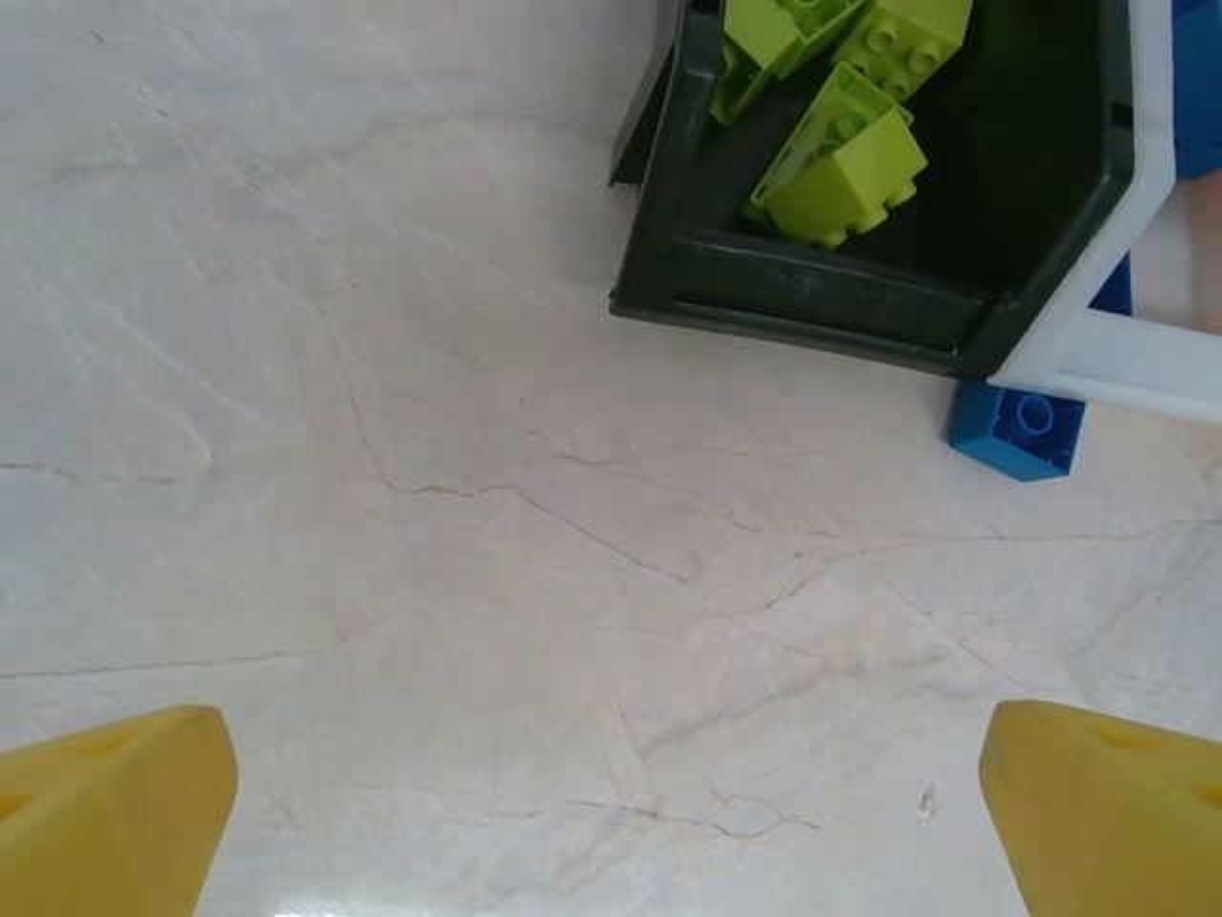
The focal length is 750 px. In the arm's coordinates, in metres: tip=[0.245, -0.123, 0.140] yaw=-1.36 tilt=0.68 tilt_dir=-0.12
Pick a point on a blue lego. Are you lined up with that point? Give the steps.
Blue lego: pixel (1190, 123)
Spot straight below the gripper: (491, 664)
Error right in the picture ≈ 0.243 m
Error up in the picture ≈ 0.185 m
Picture right, in the arm's axes = (cos(yaw), sin(yaw)) = (cos(-1.36), sin(-1.36)) = (0.209, -0.978)
Picture up, in the arm's axes = (-sin(yaw), cos(yaw)) = (0.978, 0.209)
Move = error right × picture right + error up × picture up = 0.243 × (0.209, -0.978) + 0.185 × (0.978, 0.209) = (0.232, -0.199) m
Goal = tip + move = (0.245, -0.123) + (0.232, -0.199) = (0.477, -0.322) m
Length of the move = √(0.232² + (-0.199)²) = 0.306 m
Lined up (within 0.02 m)? 0.306 ≥ 0.02, so no
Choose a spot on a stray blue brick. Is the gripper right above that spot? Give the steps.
Stray blue brick: pixel (1016, 430)
Spot straight below the gripper: (491, 664)
Error right in the picture ≈ 0.161 m
Error up in the picture ≈ 0.070 m
Picture right, in the arm's axes = (cos(yaw), sin(yaw)) = (cos(-1.36), sin(-1.36)) = (0.209, -0.978)
Picture up, in the arm's axes = (-sin(yaw), cos(yaw)) = (0.978, 0.209)
Move = error right × picture right + error up × picture up = 0.161 × (0.209, -0.978) + 0.070 × (0.978, 0.209) = (0.102, -0.143) m
Goal = tip + move = (0.245, -0.123) + (0.102, -0.143) = (0.347, -0.266) m
Length of the move = √(0.102² + (-0.143)²) = 0.176 m
Lined up (within 0.02 m)? 0.176 ≥ 0.02, so no
